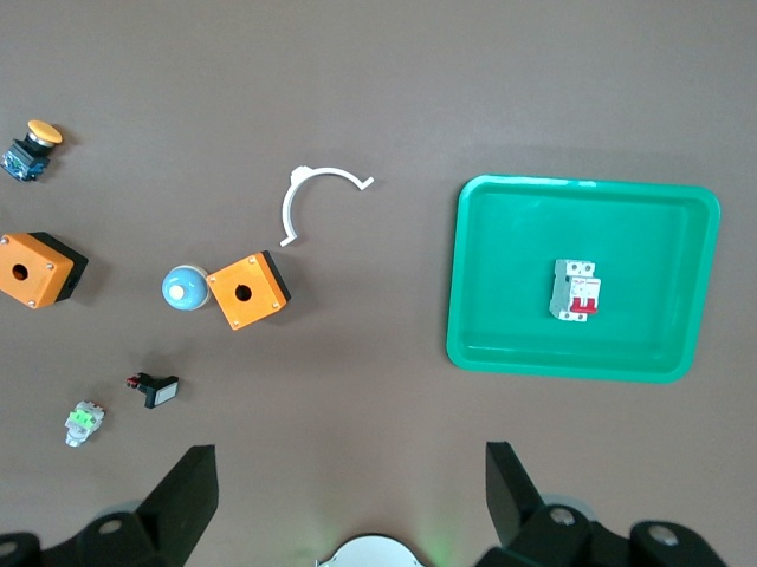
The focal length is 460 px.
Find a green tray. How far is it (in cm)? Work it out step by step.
Location: (647, 235)
Opposite edges: (453, 270), (706, 286)
Size in the image = sqrt((706 - 453)^2 + (286 - 270)^2) = 254 px
Real size ≈ 33.0 cm
Distance from the camera = focal length * real size / size in the image = 460 * 33.0 / 254 = 59.8 cm
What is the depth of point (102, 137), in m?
0.62
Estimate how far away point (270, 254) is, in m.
0.64
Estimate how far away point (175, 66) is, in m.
0.60
